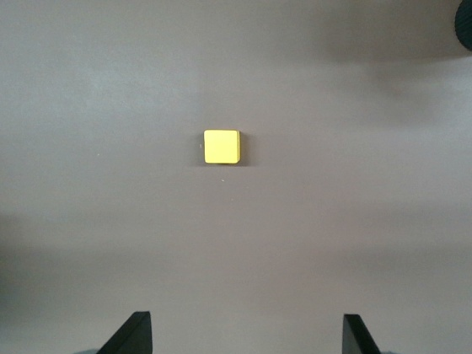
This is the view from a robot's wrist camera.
Q1. in my own camera frame should I move up or down so I'm pointing straight at the block at column 223, row 146
Reply in plain English.
A1. Camera frame says up.

Q2. If the gripper were to line up with the block at column 223, row 146, would it shift left or right? Reply in plain English.
A2. Hmm, left.

Q3. Distance the end effector must still advance to draw level with the block at column 223, row 146? Reply in plain English.
A3. 0.349 m from the fingertips.

